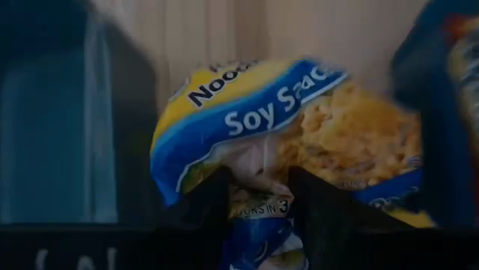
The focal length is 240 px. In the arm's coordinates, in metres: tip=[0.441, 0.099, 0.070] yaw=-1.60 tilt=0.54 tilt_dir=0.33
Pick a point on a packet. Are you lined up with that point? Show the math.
Packet: pixel (263, 116)
Where the gripper would land: (263, 179)
Gap right in the picture ≈ 0.002 m
Gap up in the picture ≈ 0.025 m
Picture right, in the arm's axes = (cos(yaw), sin(yaw)) = (cos(-1.60), sin(-1.60)) = (-0.029, -1.000)
Picture up, in the arm's axes = (-sin(yaw), cos(yaw)) = (1.000, -0.029)
Move = gap right * picture right + gap up * picture up = 0.002 * (-0.029, -1.000) + 0.025 * (1.000, -0.029) = (0.025, -0.003) m
New position = tip + move = (0.441, 0.099) + (0.025, -0.003) = (0.466, 0.096) m
Length of the move = sqrt(0.025^2 + (-0.003)^2) = 0.025 m
Lined up (within 0.02 m)? 0.025 >= 0.02, so no
